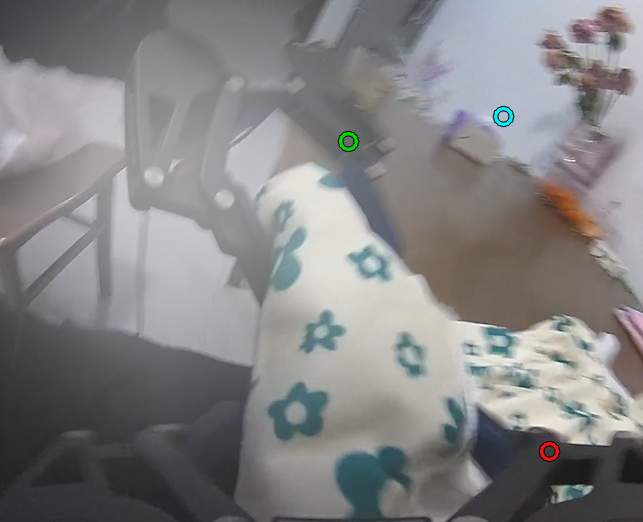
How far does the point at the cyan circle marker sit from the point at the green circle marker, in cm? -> 137.3
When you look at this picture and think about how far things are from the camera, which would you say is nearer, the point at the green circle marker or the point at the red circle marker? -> point at the red circle marker
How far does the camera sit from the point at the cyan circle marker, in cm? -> 132.1
